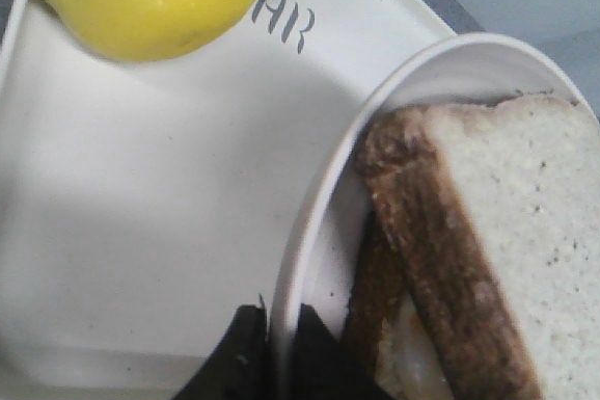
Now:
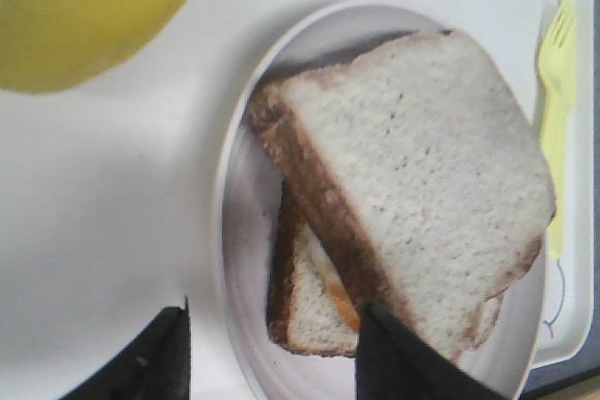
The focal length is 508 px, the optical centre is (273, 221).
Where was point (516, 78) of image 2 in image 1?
hidden
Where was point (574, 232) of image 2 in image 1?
hidden
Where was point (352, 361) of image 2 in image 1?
hidden
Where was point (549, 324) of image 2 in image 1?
hidden
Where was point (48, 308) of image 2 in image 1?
[67, 245]
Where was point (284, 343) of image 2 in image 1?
hidden
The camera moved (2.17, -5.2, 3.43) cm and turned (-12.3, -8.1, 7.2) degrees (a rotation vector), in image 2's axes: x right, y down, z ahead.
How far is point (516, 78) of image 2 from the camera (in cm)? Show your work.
Match in image 1: hidden, so can't triangulate
Estimated depth ≈ 31.2 cm
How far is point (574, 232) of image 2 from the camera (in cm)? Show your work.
Match in image 1: hidden, so can't triangulate
Estimated depth ≈ 34.7 cm
